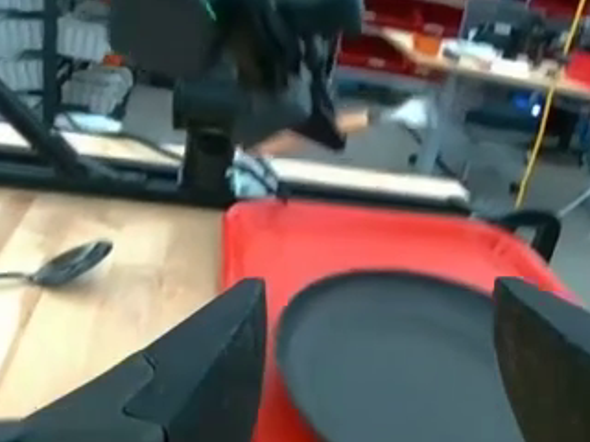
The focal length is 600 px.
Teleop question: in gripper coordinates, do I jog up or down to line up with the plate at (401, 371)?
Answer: The gripper should go down.
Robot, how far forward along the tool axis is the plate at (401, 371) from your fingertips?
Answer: 27.9 cm along the approach axis.
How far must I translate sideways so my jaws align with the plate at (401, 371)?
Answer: Approximately 5.1 cm right.
